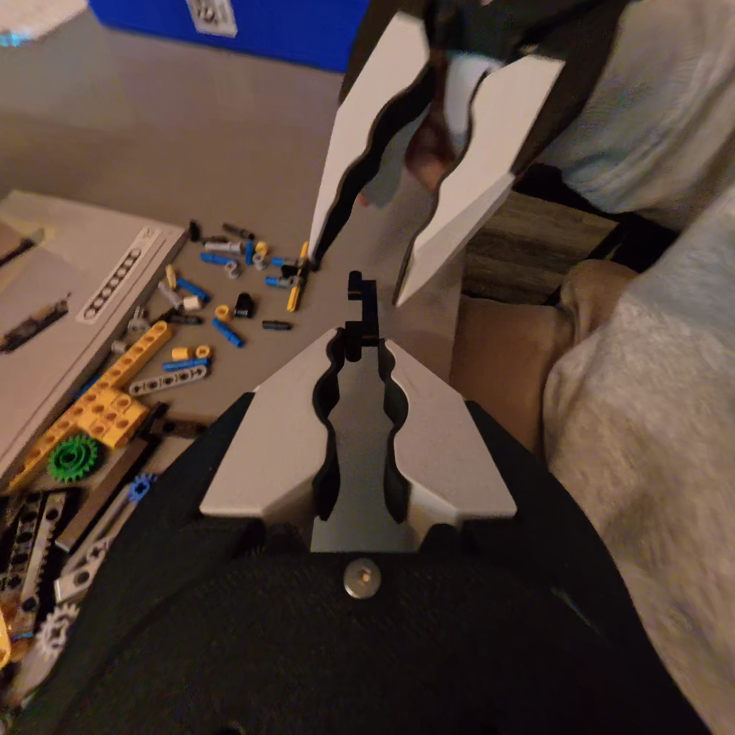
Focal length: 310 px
1. Give the depth of the spot at (405, 474) relative to the camera. Tell me briefly.
The camera is 2.8 inches from the spot at (405, 474).
2. Give the depth of the spot at (502, 227) relative to the camera. Tell me briefly.
The camera is 49.4 inches from the spot at (502, 227).
3. Give the depth of the spot at (377, 25) relative to the camera. Tell me briefly.
The camera is 5.1 inches from the spot at (377, 25).
4. Give the depth of the spot at (146, 432) relative to the camera. Tell me briefly.
The camera is 6.1 inches from the spot at (146, 432).
5. Give the depth of the spot at (224, 536) relative to the camera. Tell me briefly.
The camera is 2.3 inches from the spot at (224, 536).
6. Give the depth of the spot at (344, 229) relative to the camera. Tell me briefly.
The camera is 9.0 inches from the spot at (344, 229).
7. What's the distance to the spot at (59, 310) from the camera position? Tell me briefly.
About 7.1 inches from the camera.
8. I want to know how far the spot at (405, 474) is from the spot at (224, 536). Tell me briefly.
Best guess: 1.5 inches.
